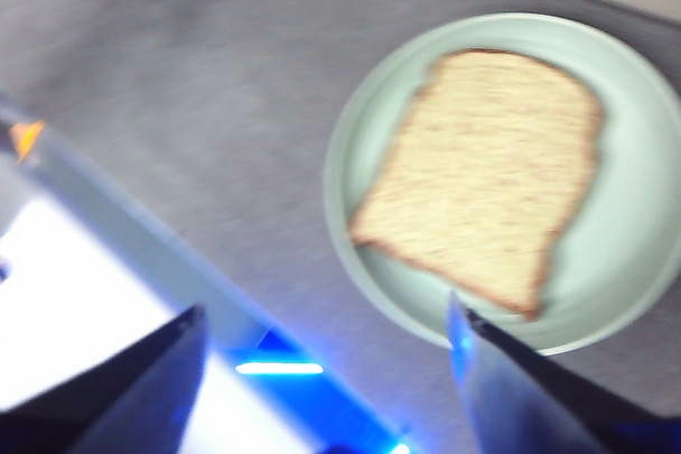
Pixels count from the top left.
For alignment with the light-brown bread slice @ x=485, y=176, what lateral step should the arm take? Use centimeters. 9.0cm to the right.
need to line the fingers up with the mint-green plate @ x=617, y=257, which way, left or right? For the mint-green plate @ x=617, y=257, it's right.
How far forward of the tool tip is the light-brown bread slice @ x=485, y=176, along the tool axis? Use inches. 6.6in.
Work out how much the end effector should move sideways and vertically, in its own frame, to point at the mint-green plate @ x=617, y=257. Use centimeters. It's 15.7cm to the right and 4.8cm down in the gripper's frame.
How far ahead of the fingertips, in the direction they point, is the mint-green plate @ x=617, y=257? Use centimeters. Estimated 13.7cm.
